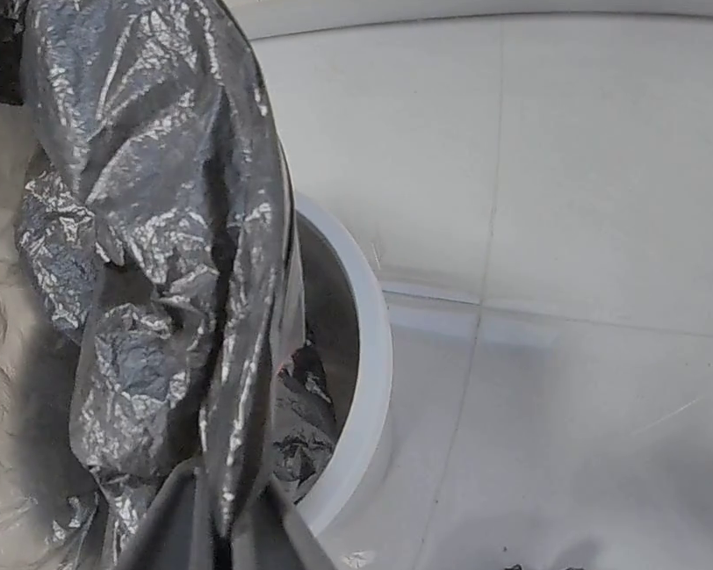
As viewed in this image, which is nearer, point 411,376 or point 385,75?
point 411,376

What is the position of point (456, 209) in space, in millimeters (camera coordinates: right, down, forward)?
(111, -80, 509)

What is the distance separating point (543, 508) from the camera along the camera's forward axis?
1.198 ft

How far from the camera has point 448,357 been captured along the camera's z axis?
0.440 m

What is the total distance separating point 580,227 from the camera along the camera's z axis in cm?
46.7

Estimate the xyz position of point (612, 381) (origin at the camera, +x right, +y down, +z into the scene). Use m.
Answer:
(0.227, 0.086, 0.397)

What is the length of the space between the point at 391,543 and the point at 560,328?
0.777ft

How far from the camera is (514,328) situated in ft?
1.440

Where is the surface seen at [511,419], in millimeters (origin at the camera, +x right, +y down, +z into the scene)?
(138, 116, 404)

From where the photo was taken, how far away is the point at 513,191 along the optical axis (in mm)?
502

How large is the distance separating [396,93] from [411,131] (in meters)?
0.079

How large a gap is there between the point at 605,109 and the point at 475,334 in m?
0.322

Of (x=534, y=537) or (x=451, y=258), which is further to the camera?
(x=451, y=258)

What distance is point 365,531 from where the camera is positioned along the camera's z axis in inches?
15.09

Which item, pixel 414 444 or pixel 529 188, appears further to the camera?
pixel 529 188

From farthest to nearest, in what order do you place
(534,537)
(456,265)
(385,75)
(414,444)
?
(385,75)
(456,265)
(414,444)
(534,537)

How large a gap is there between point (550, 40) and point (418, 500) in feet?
1.941

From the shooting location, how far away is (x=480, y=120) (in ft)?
1.823

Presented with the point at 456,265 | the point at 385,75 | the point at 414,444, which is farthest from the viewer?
the point at 385,75

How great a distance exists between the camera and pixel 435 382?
1.419 feet

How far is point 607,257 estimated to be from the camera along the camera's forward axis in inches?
17.57

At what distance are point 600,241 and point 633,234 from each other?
1.44 inches

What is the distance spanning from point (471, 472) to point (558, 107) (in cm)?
42.2
